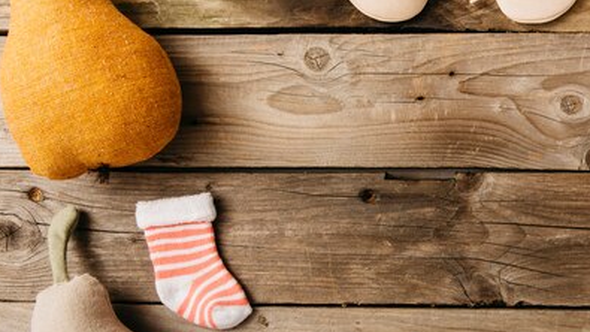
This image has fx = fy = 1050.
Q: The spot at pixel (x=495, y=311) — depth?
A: 71.6 cm
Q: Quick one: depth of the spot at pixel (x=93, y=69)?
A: 65.6 cm
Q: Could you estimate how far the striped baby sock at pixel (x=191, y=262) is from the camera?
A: 71.1 cm
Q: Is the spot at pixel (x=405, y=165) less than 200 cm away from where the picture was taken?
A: Yes
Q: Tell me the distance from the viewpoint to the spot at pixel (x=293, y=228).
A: 71.9 cm
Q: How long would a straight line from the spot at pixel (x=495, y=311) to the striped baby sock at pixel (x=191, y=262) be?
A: 20.7 cm
